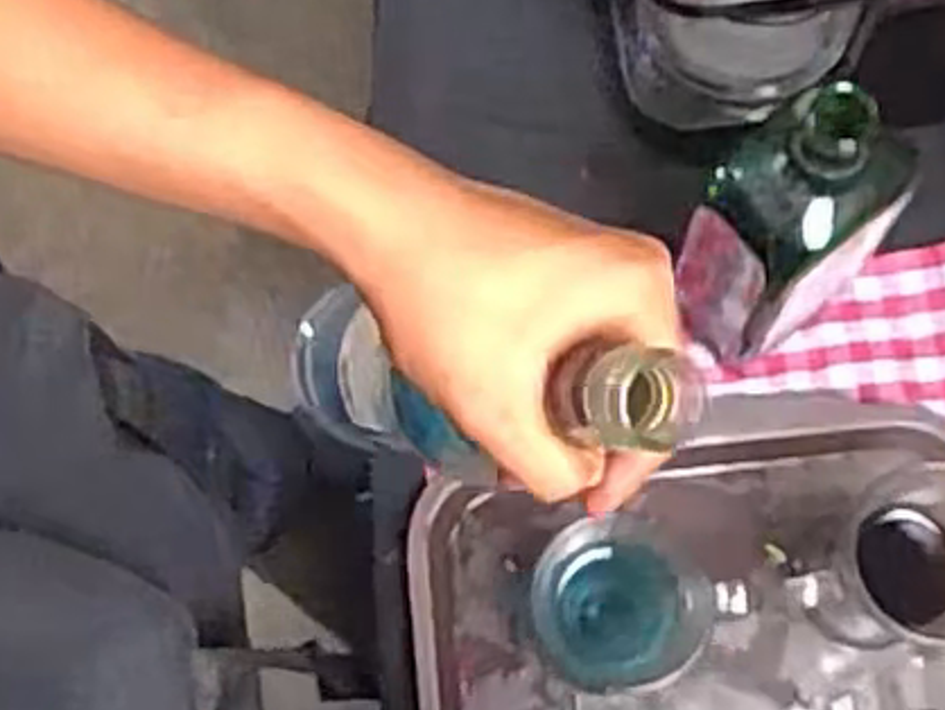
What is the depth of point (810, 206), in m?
0.604
